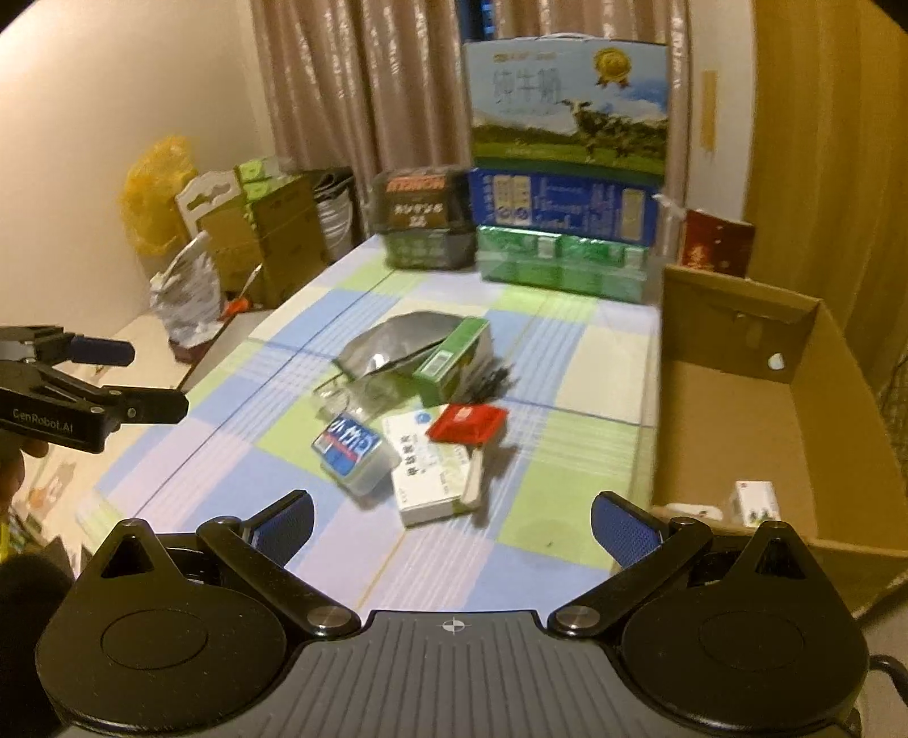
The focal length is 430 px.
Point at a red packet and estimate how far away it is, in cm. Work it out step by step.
Pixel: (461, 424)
Edge pixels: (432, 424), (502, 425)
Apparent span = √((502 - 432)² + (425 - 424)²) = 70 px
True span ≈ 6.5 cm
Depth = focal length · true span / apparent span = 430 · 6.5 / 70 = 39.9 cm
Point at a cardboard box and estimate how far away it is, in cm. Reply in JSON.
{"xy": [802, 426], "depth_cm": 37.0}
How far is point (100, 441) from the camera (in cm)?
14.1
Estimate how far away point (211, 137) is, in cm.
147.9
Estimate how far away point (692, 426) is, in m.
0.403
